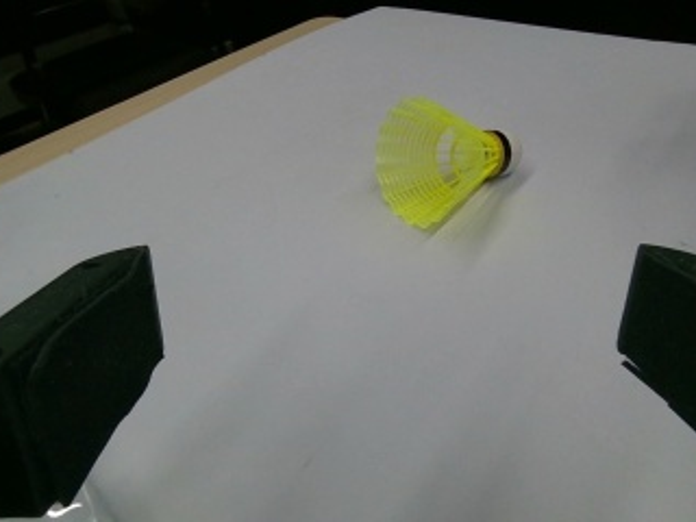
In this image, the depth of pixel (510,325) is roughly 20.0 centimeters.
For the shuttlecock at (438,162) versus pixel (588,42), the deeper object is pixel (588,42).
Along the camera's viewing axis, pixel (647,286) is 8.1 centimeters out.
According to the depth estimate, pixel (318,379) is 18.7 centimeters from the camera.
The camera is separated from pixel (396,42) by 45.8 centimeters.
